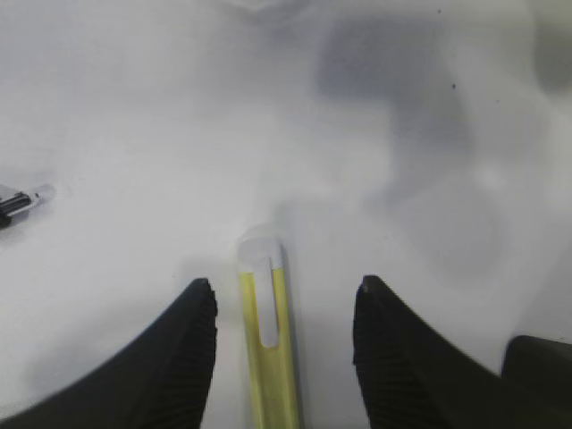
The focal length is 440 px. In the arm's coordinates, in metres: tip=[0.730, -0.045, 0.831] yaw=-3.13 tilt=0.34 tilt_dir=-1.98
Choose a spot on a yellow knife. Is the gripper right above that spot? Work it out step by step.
Yellow knife: pixel (268, 349)
Going straight down, the gripper lands at: (269, 261)
Offset right in the picture ~ -0.001 m
Offset up in the picture ~ -0.029 m
Picture right, in the arm's axes = (cos(yaw), sin(yaw)) = (cos(-3.13), sin(-3.13)) = (-1.000, -0.012)
Picture up, in the arm's axes = (-sin(yaw), cos(yaw)) = (0.012, -1.000)
Move = offset right * picture right + offset up * picture up = -0.001 * (-1.000, -0.012) + (-0.029) * (0.012, -1.000) = (0.001, 0.029) m
New position = tip + move = (0.730, -0.045) + (0.001, 0.029) = (0.731, -0.016) m
Length of the move = sqrt(0.001**2 + 0.029**2) = 0.029 m
Lined up (within 0.02 m)? 0.029 >= 0.02, so no
